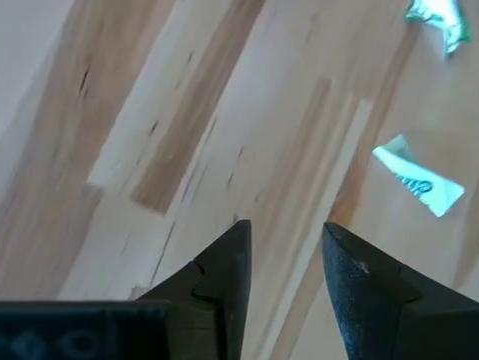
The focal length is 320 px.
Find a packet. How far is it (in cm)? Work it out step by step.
Position in the image: (437, 191)
Opposite edges: (387, 144), (452, 204)
Apparent size = √((452 - 387)² + (204 - 144)²) = 88 px
Actual size ≈ 5.8 cm
Depth = focal length · actual size / apparent size = 320 · 5.8 / 88 = 21.1 cm
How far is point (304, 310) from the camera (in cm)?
19.3
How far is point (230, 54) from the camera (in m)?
0.184
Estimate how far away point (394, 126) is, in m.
0.207
